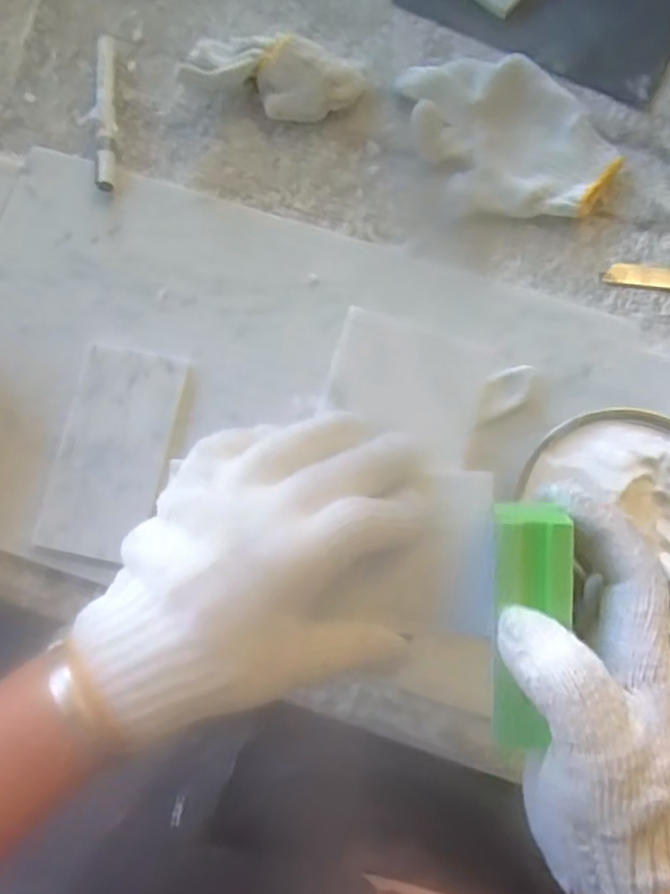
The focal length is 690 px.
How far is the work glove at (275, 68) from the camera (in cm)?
53.0
